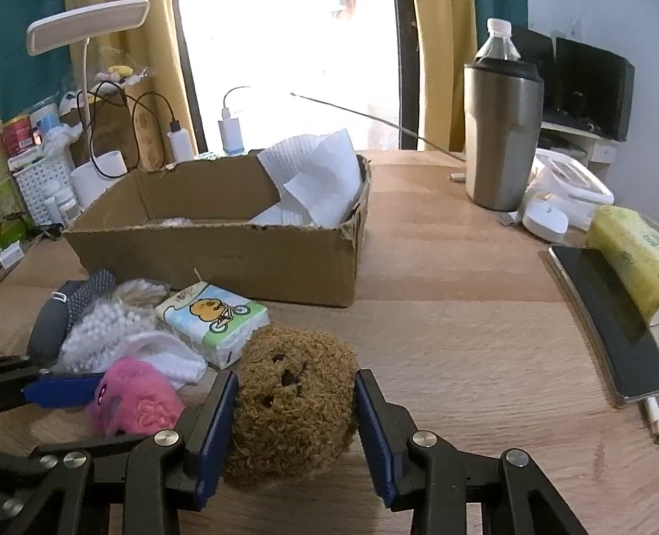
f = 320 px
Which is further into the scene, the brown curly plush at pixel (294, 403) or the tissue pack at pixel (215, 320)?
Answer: The tissue pack.
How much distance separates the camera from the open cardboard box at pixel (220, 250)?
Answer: 19.8 centimeters.
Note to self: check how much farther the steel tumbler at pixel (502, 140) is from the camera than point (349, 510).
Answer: 15.8 centimeters.
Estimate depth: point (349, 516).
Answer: 11.4 centimeters.
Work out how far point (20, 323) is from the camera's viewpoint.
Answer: 21.6 centimeters.
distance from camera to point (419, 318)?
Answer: 21.1 centimeters.
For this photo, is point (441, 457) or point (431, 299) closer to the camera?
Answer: Point (441, 457).
